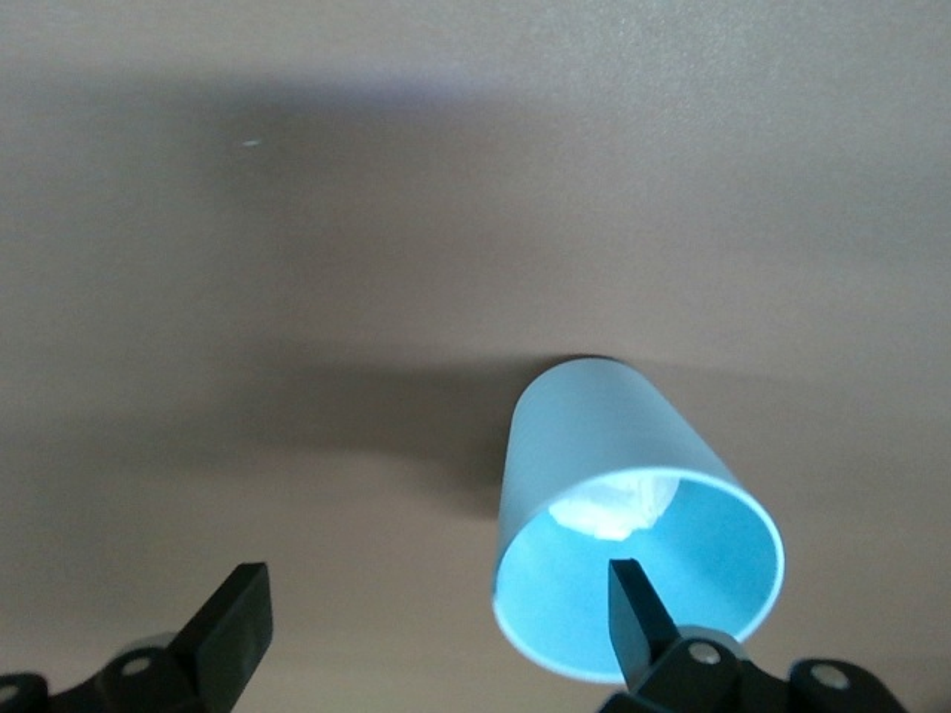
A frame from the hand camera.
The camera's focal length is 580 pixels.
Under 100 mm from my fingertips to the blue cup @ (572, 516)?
yes
